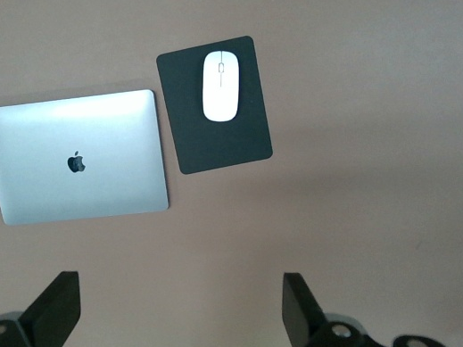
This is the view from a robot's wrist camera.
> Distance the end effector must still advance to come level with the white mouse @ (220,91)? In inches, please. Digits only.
16.1
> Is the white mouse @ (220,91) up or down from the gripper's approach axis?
up
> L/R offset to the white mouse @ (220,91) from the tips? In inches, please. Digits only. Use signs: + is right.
+1.5
